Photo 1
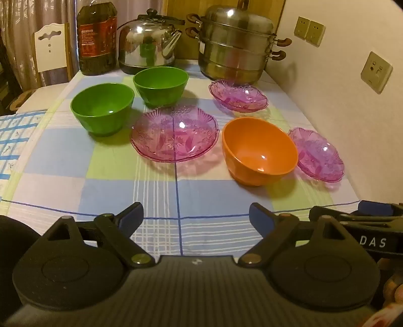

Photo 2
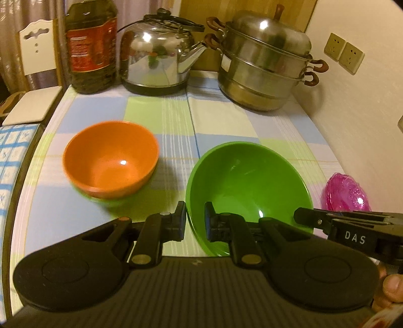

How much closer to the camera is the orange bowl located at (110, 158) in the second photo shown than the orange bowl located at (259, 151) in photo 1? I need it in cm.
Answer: 6.6 cm.
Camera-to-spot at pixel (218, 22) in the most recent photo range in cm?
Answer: Around 50.1 cm.
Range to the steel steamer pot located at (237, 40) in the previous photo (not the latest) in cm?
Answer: Around 51.5 cm.
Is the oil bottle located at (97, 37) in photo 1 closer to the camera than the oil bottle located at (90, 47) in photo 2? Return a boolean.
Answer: False
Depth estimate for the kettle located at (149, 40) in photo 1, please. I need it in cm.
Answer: Around 54.8 cm.
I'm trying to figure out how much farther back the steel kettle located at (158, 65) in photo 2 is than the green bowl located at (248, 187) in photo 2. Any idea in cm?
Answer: Around 22.5 cm.
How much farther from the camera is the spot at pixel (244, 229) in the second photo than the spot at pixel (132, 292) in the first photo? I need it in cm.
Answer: 4.2 cm.
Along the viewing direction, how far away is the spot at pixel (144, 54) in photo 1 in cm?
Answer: Around 57.8 cm.
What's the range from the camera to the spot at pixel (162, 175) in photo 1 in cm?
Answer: Around 35.6 cm.
